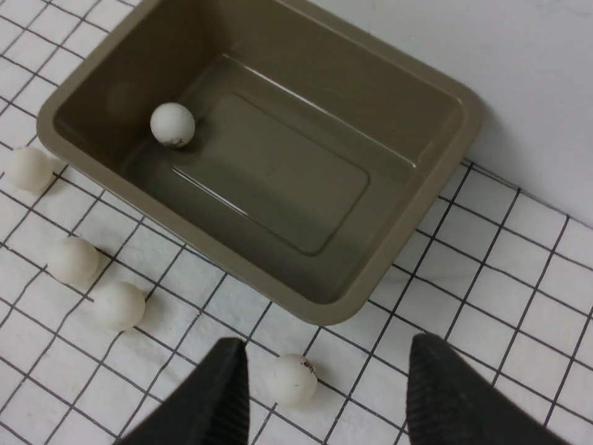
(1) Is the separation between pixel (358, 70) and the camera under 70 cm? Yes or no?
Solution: Yes.
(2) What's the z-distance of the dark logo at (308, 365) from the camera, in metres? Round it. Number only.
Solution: 0.43
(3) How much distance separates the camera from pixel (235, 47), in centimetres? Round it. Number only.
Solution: 57
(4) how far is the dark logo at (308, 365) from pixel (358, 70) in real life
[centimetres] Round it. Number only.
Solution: 25
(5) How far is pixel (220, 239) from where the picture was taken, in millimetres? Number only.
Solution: 505
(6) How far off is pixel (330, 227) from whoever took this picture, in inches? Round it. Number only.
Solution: 20
